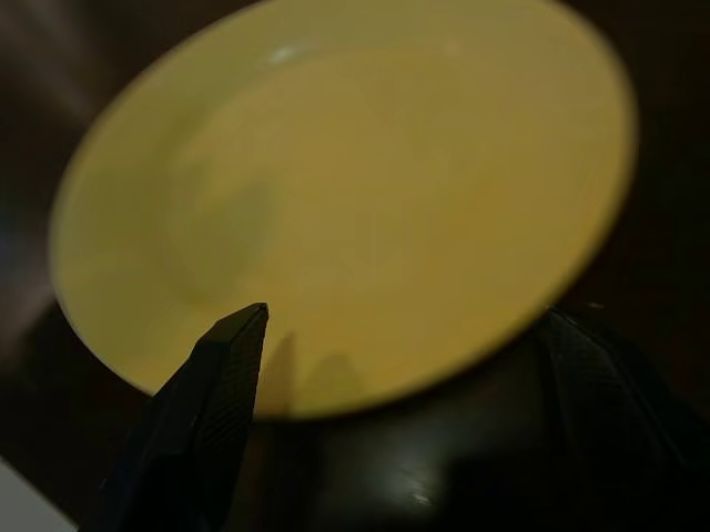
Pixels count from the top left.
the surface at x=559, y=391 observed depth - 9 centimetres
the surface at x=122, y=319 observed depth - 15 centimetres
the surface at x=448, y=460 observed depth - 11 centimetres
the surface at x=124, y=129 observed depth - 20 centimetres
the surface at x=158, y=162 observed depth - 20 centimetres
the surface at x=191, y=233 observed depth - 16 centimetres
